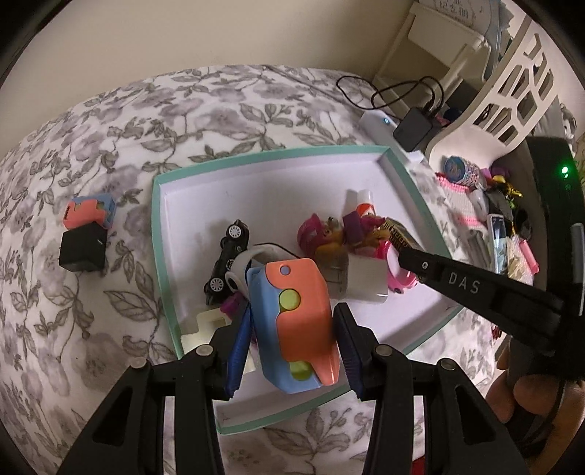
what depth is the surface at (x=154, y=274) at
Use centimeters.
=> The z-distance from the camera to the surface at (x=154, y=274) is 18.0 cm.
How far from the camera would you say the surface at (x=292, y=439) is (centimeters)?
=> The surface at (x=292, y=439) lies at roughly 15.0 cm from the camera.
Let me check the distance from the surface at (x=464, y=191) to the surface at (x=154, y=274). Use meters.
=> distance from the surface at (x=464, y=191) to the surface at (x=154, y=274) is roughly 0.557 m
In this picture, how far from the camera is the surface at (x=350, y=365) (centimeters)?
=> The depth of the surface at (x=350, y=365) is 8.3 cm.
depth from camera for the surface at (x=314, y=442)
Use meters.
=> Looking through the camera, the surface at (x=314, y=442) is about 0.152 m away.
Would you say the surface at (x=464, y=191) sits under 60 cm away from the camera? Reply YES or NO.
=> YES
